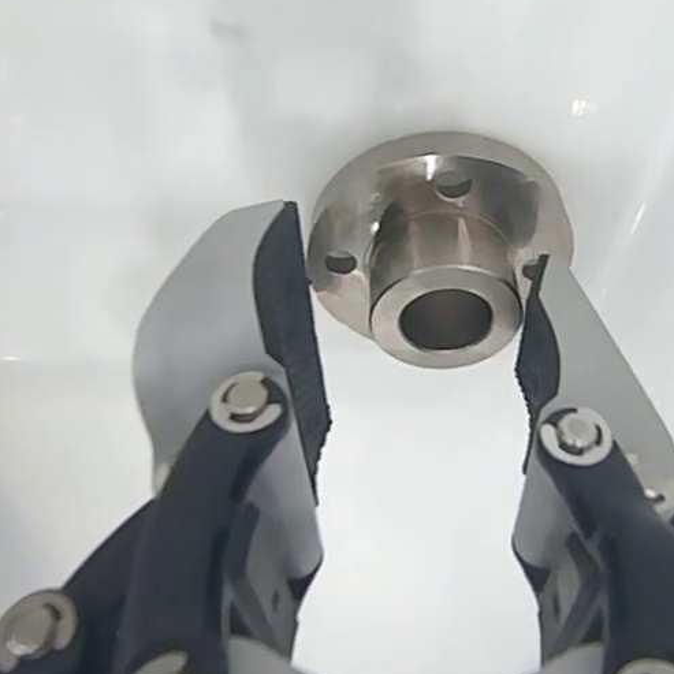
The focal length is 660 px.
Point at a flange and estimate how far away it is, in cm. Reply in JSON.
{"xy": [427, 234], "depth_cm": 12.3}
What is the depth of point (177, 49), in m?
0.109
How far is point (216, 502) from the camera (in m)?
0.079
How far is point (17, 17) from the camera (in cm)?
10.3
